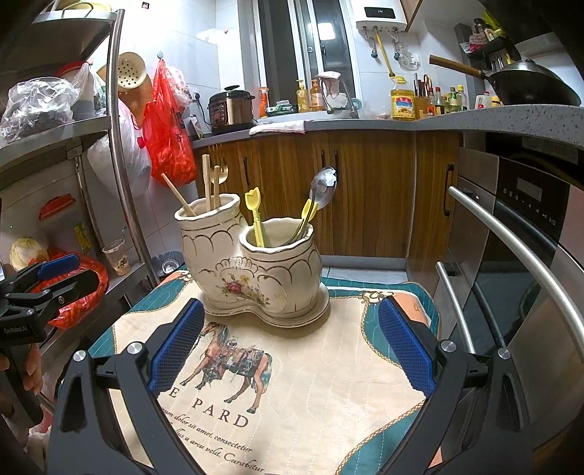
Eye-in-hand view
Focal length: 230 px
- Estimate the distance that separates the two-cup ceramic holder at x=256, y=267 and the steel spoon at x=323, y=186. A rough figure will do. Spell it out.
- Four inches
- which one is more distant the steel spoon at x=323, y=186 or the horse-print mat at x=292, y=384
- The steel spoon
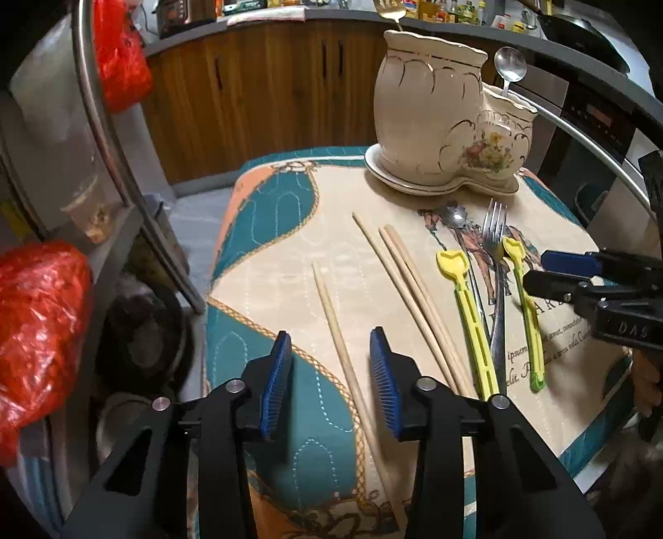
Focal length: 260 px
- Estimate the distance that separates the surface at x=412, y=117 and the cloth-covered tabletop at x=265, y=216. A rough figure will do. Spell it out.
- Six inches
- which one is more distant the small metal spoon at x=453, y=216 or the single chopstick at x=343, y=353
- The small metal spoon
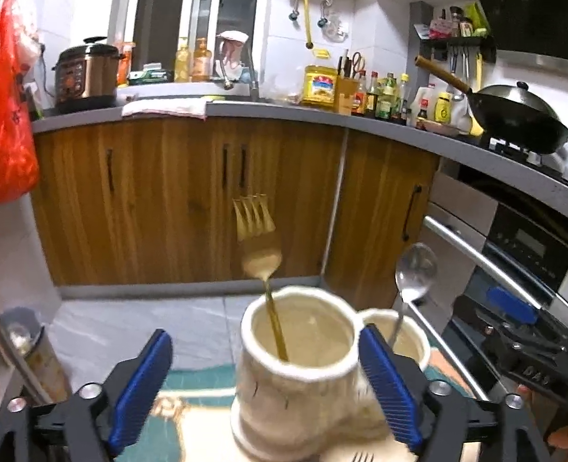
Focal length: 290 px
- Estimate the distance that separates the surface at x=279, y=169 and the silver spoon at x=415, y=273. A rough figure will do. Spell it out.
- Thirty-two inches
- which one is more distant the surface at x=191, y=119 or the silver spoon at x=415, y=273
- The surface at x=191, y=119
